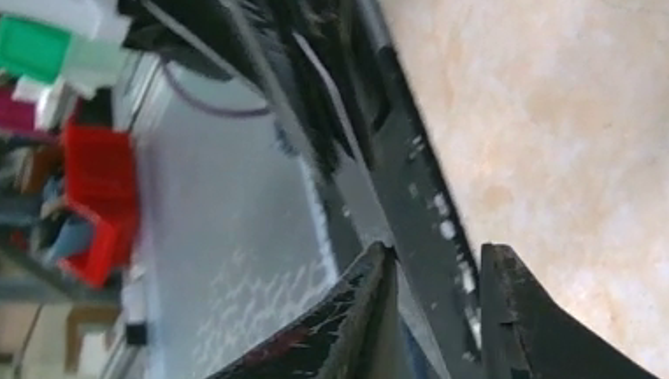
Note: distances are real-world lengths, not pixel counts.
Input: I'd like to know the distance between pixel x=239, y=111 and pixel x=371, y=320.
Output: ~589mm
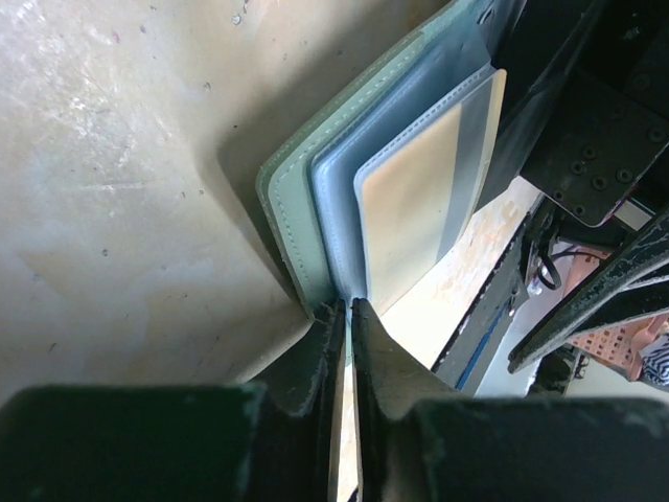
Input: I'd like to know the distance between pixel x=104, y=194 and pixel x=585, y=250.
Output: ~488mm
